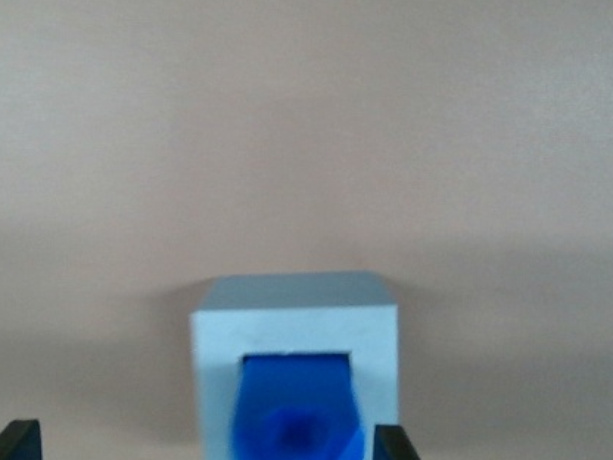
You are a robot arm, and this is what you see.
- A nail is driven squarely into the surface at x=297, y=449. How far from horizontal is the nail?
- Approximately 43°
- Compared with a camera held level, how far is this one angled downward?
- Approximately 84°
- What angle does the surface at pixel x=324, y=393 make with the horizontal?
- Approximately 83°
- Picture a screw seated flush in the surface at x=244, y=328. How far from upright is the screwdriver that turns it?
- Approximately 5°
